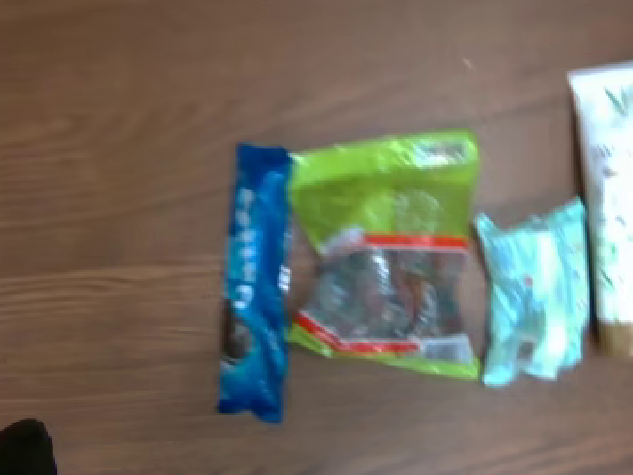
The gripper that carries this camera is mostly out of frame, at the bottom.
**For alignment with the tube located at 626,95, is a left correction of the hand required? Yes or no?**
No

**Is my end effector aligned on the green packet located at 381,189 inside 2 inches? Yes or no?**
No

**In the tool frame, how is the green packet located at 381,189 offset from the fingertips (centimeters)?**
2 centimeters right, 7 centimeters down and 32 centimeters forward

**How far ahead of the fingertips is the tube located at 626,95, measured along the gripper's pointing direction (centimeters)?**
Approximately 35 centimeters

